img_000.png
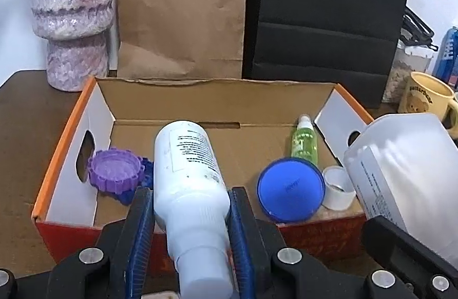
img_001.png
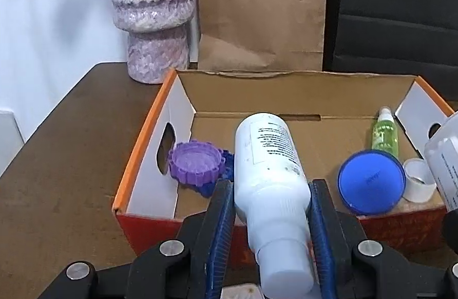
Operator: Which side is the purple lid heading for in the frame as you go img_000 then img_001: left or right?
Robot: Right
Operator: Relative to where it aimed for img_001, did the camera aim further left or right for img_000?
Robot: Right
